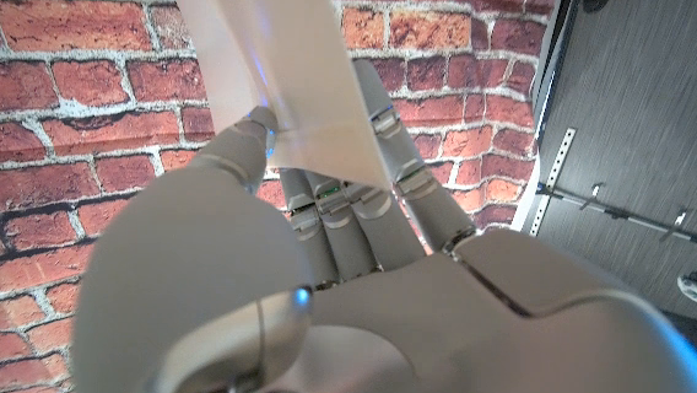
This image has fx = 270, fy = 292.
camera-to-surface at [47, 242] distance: 43 cm.
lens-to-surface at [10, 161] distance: 39 cm.
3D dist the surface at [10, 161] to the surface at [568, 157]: 205 cm.
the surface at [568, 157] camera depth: 155 cm.
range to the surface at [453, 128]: 63 cm.
